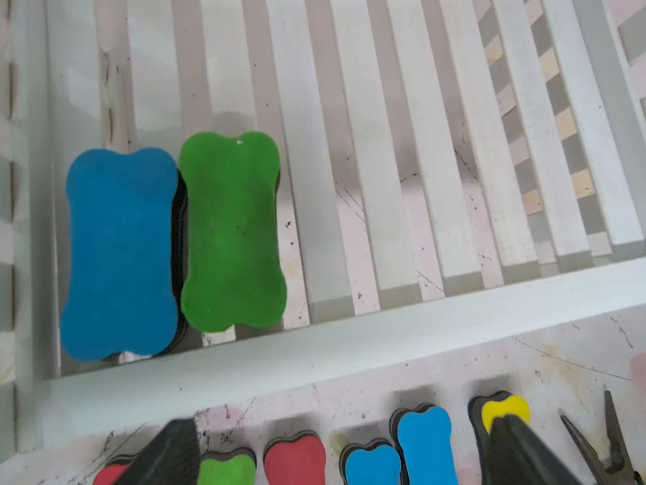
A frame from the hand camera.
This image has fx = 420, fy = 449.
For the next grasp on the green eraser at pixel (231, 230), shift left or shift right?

left

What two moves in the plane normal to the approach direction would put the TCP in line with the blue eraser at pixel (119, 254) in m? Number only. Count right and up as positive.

[-0.080, +0.005]

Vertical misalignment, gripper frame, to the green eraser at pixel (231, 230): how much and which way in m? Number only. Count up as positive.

+0.008

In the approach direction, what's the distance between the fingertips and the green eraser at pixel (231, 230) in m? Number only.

0.074

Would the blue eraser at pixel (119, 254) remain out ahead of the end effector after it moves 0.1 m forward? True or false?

False.

